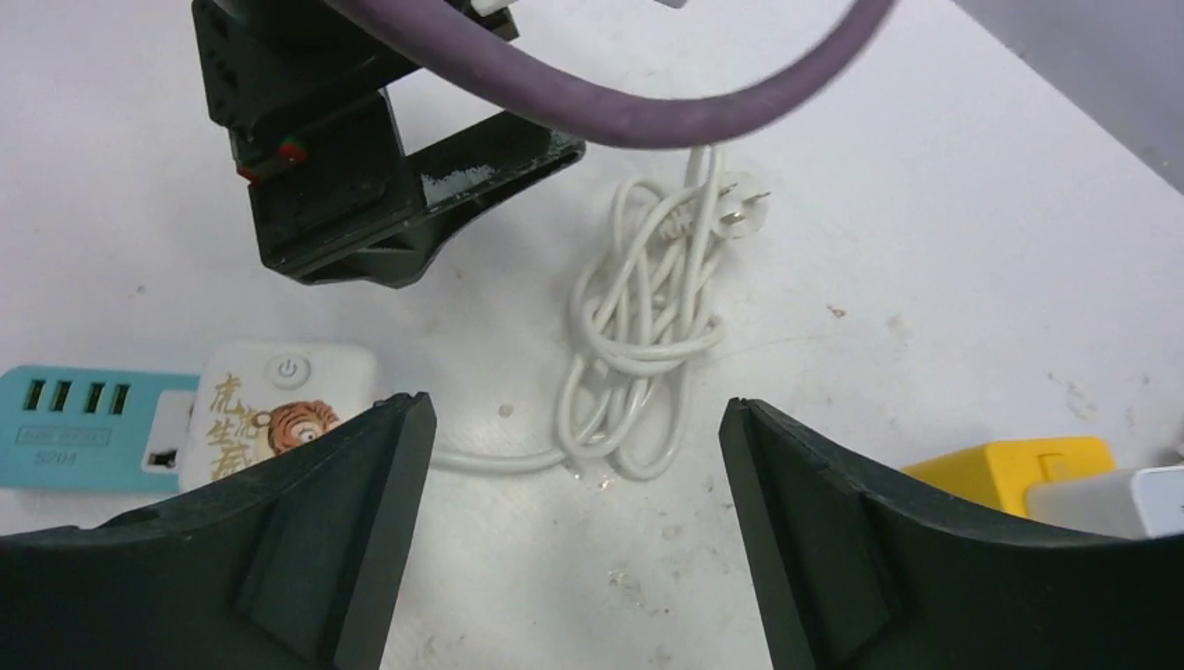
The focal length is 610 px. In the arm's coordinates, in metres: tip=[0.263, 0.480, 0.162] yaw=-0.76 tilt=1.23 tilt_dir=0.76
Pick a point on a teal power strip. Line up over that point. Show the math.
Teal power strip: pixel (92, 422)
Going straight down, the gripper lands at: (531, 482)
Error right in the image ≈ -0.181 m
Error up in the image ≈ 0.015 m
Image right, in the arm's axes = (cos(yaw), sin(yaw)) = (cos(-0.76), sin(-0.76)) = (0.725, -0.689)
Image up, in the arm's axes = (-sin(yaw), cos(yaw)) = (0.689, 0.725)
Move = error right × image right + error up × image up = -0.181 × (0.725, -0.689) + 0.015 × (0.689, 0.725) = (-0.121, 0.136) m
New position = tip + move = (0.263, 0.480) + (-0.121, 0.136) = (0.142, 0.616) m
Distance to move = √((-0.121)² + 0.136²) = 0.182 m
Lined up to begin with (within 0.02 m)? 0.182 ≥ 0.02, so no
